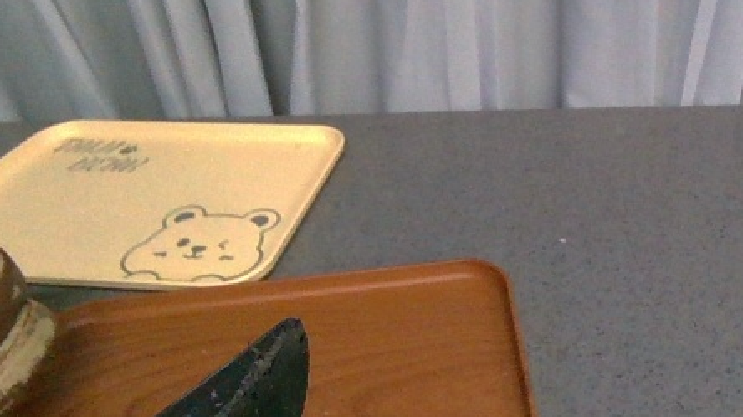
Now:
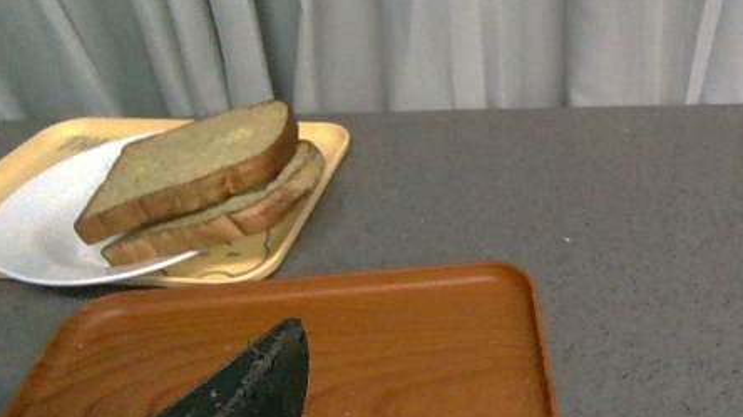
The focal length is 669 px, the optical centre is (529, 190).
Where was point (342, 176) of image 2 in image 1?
[337, 178]
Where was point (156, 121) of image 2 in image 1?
[152, 123]
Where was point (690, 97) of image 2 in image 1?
[685, 98]
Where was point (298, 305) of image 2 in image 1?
[288, 306]
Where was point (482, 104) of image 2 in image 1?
[478, 105]
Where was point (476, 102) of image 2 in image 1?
[471, 104]
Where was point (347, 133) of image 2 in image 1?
[342, 135]
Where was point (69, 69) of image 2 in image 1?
[65, 71]
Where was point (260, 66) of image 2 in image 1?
[256, 67]
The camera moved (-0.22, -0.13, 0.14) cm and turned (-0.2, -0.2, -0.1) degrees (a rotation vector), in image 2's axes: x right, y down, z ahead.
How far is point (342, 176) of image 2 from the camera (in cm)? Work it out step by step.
In image 1: (337, 178)
Lens distortion: small
Corrected for the turn = (337, 178) rotated by (0.2, 0.2, 0.1) degrees = (340, 175)
Parallax in x = 340 - 342 = -2 px, too small to triangulate
Depth: about 58.8 cm
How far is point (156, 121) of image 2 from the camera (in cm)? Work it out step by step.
In image 1: (152, 123)
Lens distortion: small
Corrected for the turn = (152, 123) rotated by (0.2, 0.2, 0.1) degrees = (155, 120)
Parallax in x = 155 - 156 = -1 px, too small to triangulate
Depth: about 66.9 cm
